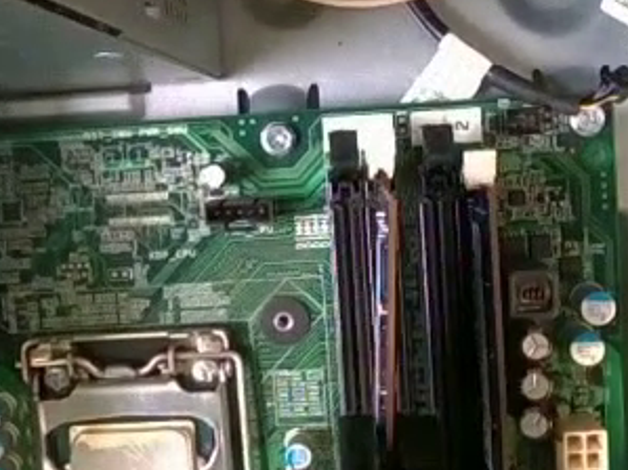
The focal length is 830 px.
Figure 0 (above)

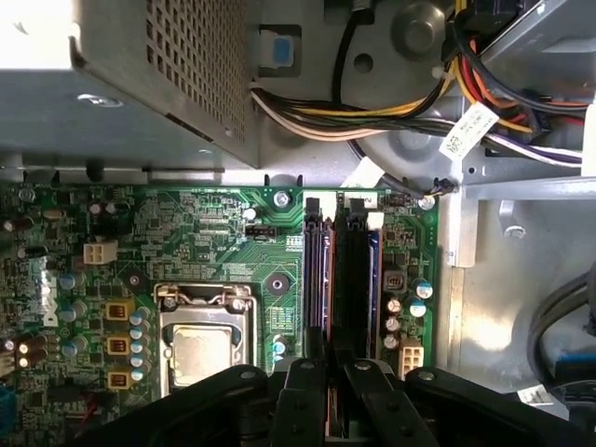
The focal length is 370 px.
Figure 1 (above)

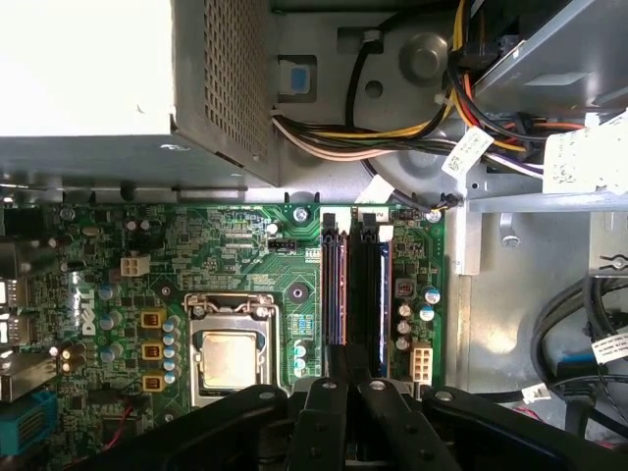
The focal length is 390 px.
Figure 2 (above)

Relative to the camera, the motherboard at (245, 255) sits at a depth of 8.6 in.
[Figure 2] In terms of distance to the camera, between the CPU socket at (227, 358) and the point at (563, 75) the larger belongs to the CPU socket at (227, 358).
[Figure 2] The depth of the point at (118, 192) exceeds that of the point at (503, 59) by 3.4 in.
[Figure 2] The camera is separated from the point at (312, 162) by 8.8 in.
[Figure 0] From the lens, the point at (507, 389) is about 7.5 in away.
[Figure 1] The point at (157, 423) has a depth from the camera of 3.2 in.
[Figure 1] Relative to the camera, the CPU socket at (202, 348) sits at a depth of 7.5 in.
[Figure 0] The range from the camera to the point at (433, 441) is 5.7 in.
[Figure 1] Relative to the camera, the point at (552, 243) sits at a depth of 7.9 in.
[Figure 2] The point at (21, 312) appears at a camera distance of 8.8 in.
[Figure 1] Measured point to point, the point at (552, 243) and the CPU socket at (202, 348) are 7.8 in apart.
